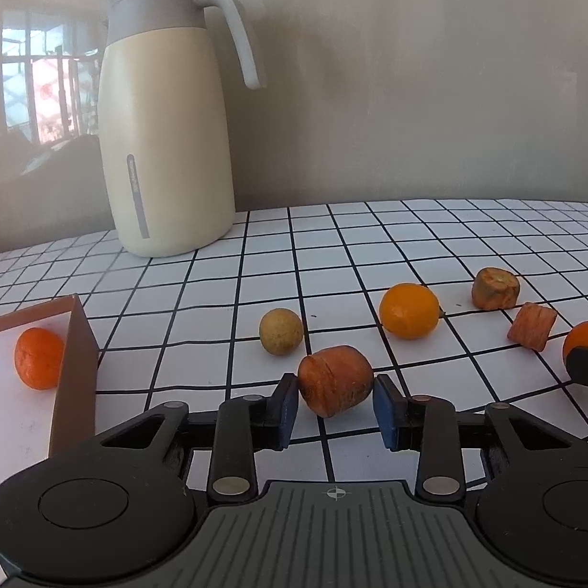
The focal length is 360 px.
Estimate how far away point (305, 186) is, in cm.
44.0
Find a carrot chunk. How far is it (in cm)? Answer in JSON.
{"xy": [336, 380], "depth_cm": 14.1}
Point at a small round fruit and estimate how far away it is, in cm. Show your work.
Location: (281, 332)
Edges: (277, 308), (285, 355)
Size in the image = sqrt((285 - 277)^2 + (355 - 308)^2) = 48 px
Physical size: about 2.7 cm
Depth = focal length * physical size / size in the image = 360 * 2.7 / 48 = 20.3 cm
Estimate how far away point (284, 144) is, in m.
0.41
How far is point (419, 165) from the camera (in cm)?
44.7
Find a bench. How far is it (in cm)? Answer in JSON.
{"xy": [433, 234], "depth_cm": 34.9}
